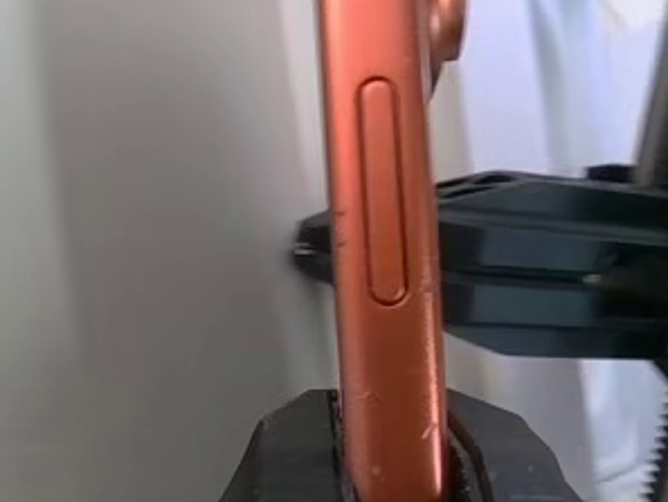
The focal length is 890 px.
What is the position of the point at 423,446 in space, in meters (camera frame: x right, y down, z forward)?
(0.007, 0.016, 0.071)

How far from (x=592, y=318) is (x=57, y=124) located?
0.324ft

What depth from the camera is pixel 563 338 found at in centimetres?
16.0

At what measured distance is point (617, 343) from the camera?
6.50 inches

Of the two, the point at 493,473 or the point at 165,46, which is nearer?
the point at 493,473

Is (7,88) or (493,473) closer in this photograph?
(493,473)

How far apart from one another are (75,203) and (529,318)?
8.2cm

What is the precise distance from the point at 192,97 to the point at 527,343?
0.236 ft

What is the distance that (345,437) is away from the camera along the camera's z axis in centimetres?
7.3

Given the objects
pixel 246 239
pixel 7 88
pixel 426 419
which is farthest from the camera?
pixel 246 239

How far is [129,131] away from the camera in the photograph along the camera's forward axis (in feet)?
0.40

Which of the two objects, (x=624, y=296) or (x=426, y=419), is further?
(x=624, y=296)

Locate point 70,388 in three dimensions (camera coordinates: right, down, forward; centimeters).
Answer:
(-3.1, 1.6, 10.2)

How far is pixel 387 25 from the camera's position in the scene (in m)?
0.08

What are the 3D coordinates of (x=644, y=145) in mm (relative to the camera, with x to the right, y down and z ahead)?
(60, -20, 176)

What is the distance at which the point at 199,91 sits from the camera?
140mm

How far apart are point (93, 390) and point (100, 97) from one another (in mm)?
40

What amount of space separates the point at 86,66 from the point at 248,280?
4.1 centimetres

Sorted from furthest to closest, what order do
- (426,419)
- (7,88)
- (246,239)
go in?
(246,239) → (7,88) → (426,419)

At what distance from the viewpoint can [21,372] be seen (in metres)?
0.10

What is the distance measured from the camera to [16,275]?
0.10 m

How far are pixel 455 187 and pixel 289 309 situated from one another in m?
0.04

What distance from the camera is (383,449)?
0.232 feet
